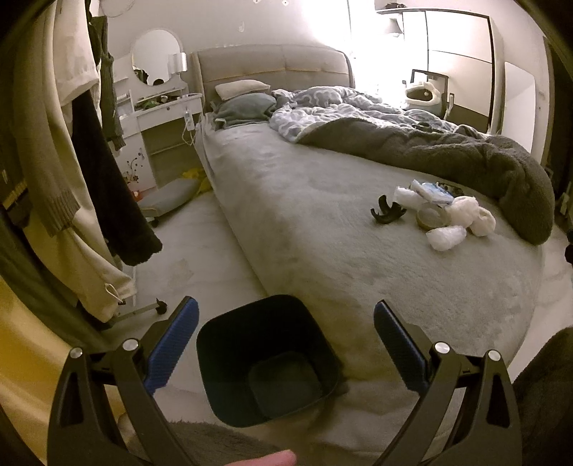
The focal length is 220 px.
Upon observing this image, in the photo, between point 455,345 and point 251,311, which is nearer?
point 455,345

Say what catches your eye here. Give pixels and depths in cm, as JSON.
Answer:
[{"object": "white vanity", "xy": [157, 107], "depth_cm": 112.7}, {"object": "low cushioned stool", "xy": [168, 195], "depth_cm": 120.4}, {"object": "dark empty trash bin", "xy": [266, 357], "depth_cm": 52.9}]

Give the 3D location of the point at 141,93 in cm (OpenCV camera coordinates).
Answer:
(-111.2, -112.0, 116.7)

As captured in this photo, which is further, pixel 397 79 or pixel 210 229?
pixel 397 79

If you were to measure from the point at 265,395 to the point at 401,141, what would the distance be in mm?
758

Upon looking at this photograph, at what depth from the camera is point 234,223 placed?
81.7 cm

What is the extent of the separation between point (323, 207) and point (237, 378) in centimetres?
43.0

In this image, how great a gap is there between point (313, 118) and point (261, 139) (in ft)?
1.223

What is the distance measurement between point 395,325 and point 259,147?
700 millimetres

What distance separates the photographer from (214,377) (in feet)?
1.077

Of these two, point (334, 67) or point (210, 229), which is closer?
point (210, 229)

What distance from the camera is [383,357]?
0.207 m

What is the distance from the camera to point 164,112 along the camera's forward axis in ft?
3.853

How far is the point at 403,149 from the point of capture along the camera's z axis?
1.575 feet

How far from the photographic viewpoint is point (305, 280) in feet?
1.137

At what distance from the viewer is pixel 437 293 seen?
21.2 centimetres

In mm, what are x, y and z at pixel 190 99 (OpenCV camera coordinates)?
(-659, -962, 1218)

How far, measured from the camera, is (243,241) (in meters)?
0.743
